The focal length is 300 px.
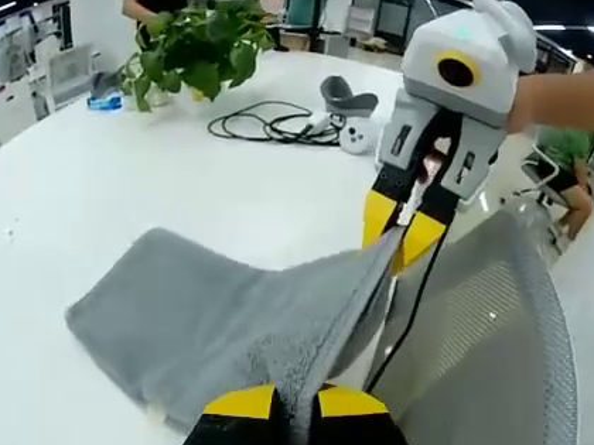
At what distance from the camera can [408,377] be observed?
252mm

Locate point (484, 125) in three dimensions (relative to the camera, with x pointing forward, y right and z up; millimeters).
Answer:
(176, 132, 73)

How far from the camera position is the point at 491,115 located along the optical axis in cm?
16.0

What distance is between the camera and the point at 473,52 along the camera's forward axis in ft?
0.42

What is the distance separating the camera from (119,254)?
0.35m

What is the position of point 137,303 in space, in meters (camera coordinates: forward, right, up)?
(0.282, -0.172, -0.082)

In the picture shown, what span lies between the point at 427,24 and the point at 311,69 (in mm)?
1200

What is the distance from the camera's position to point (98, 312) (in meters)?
0.27

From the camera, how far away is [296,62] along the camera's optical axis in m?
1.31

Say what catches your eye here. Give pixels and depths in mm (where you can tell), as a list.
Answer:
- potted plant [193, 47]: 556 mm
- black cable [273, 125]
- towel [218, 322]: 281 mm

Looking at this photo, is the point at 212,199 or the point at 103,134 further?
the point at 103,134

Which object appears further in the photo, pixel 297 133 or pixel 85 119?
pixel 85 119

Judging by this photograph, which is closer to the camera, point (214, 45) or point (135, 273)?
point (135, 273)

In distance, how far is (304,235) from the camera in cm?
41.1

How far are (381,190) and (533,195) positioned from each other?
2.83 m

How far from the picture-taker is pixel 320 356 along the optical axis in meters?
0.11

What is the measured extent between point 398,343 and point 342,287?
0.668 feet

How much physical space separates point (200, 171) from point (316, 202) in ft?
0.70
